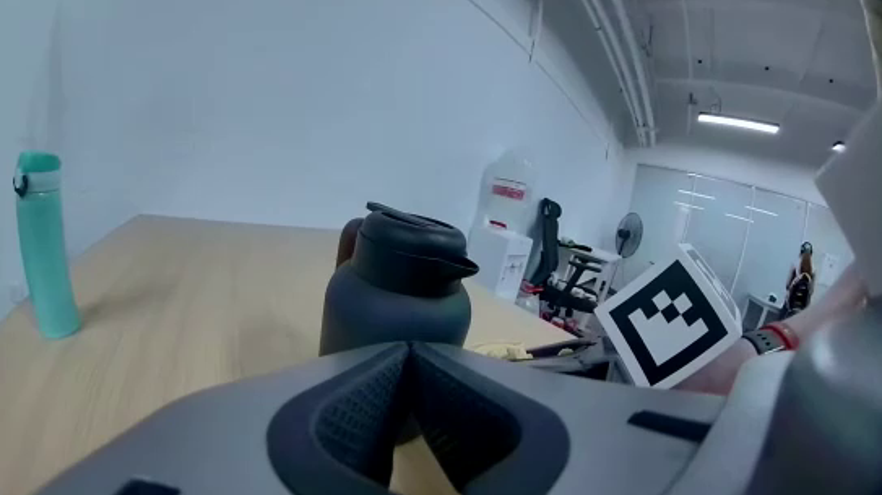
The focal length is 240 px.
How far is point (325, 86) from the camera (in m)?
0.926
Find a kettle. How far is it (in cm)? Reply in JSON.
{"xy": [397, 286], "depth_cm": 18.6}
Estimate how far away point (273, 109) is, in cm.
83.6
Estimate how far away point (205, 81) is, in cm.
66.6
